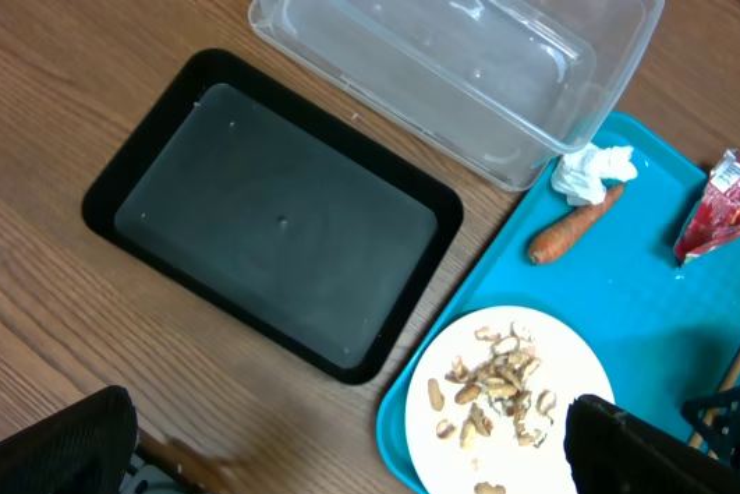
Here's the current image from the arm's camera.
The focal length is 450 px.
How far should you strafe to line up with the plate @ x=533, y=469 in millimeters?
155 millimeters right
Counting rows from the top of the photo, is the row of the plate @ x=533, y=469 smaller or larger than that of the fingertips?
larger
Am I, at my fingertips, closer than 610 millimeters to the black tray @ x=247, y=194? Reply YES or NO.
YES
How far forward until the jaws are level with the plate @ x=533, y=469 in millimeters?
around 193 millimeters
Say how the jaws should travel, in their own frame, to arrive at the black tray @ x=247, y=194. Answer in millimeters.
92 millimeters left / 58 millimeters down / 310 millimeters forward
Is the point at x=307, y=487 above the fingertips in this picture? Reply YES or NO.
NO
